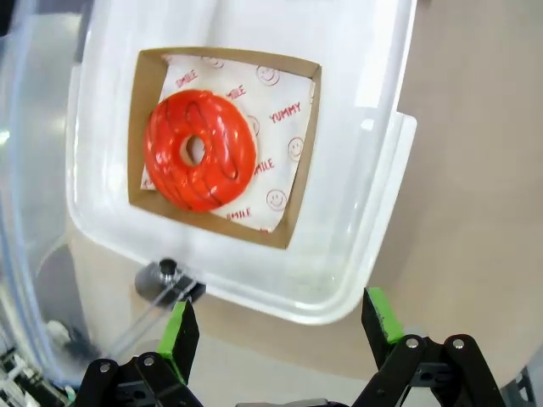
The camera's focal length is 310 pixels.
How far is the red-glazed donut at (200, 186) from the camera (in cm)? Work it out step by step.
Actual size ≈ 8.9 cm
Edges: (171, 95), (225, 203)
Size in the image = √((225 − 171)² + (203 − 95)²) = 121 px
Depth = focal length × actual size / size in the image = 310 × 8.9 / 121 = 22.8 cm
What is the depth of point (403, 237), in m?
0.231
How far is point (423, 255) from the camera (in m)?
0.231
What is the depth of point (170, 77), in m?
0.229
